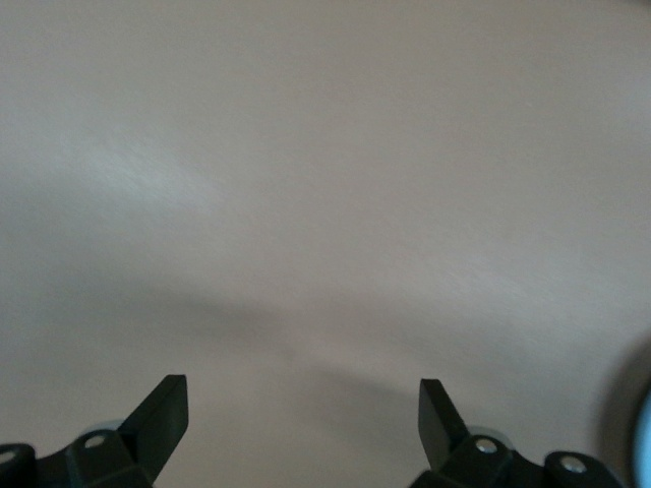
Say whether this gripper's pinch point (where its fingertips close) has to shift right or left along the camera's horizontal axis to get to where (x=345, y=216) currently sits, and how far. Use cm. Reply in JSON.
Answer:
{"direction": "right", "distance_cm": 2.2}

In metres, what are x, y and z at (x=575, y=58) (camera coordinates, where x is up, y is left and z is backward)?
(0.140, -0.181, -0.287)

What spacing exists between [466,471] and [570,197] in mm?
255

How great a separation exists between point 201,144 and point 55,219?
11.2 cm

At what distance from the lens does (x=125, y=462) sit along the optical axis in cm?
10.2

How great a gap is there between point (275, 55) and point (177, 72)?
0.07m

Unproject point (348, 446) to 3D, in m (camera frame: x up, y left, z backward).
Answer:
(-0.140, -0.014, -0.276)

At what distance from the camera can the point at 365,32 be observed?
280 millimetres

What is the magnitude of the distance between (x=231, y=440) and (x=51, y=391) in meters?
0.13

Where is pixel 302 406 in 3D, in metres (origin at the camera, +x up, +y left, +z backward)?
(-0.110, 0.018, -0.275)

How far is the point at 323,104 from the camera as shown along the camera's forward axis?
0.912 feet

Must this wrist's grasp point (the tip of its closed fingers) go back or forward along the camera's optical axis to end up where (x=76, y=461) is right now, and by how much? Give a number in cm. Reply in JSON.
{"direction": "back", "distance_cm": 6.4}

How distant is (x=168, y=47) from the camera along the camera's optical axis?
273mm

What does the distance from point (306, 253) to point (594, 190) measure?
216 millimetres

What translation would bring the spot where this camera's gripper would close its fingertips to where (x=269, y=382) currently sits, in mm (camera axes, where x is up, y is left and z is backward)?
(-31, 31, -110)

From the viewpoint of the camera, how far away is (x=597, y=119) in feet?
0.94

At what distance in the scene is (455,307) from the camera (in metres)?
0.28

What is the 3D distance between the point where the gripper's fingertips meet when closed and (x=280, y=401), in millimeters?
121

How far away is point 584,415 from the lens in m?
0.28

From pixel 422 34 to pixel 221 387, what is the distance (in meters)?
0.29

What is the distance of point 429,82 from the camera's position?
282 millimetres

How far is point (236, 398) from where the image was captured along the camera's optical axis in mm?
273
